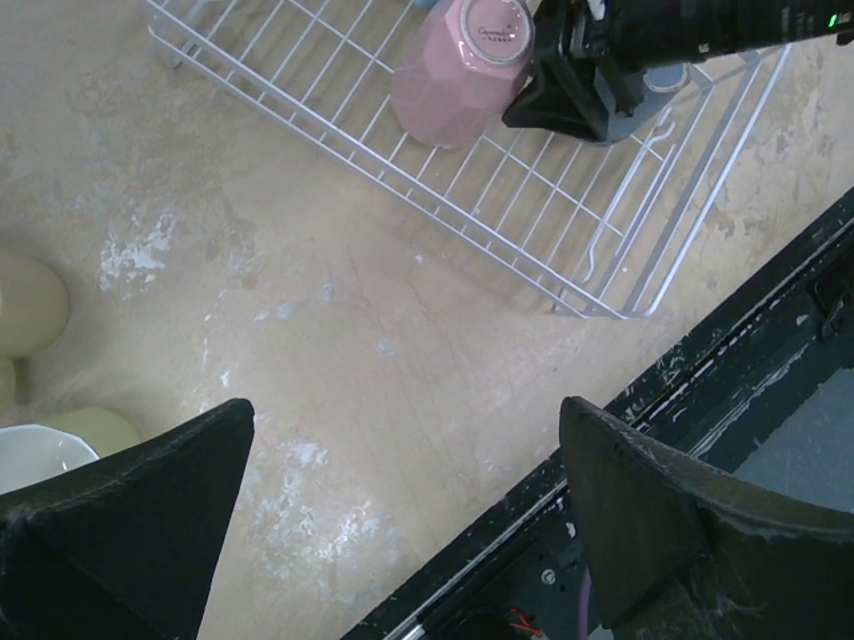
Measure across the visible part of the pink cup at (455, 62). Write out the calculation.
Physical size: about 7.5 cm
Endpoints: (416, 40), (515, 96)
Size in the image = sqrt((515 - 416)^2 + (96 - 40)^2) = 114 px
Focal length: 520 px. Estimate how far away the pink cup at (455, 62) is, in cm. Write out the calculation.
Depth = focal length * physical size / size in the image = 520 * 7.5 / 114 = 34.2 cm
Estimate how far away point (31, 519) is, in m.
0.07
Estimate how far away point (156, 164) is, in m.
0.41
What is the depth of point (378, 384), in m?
0.45
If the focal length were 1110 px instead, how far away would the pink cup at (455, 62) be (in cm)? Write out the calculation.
Depth = focal length * physical size / size in the image = 1110 * 7.5 / 114 = 73.0 cm
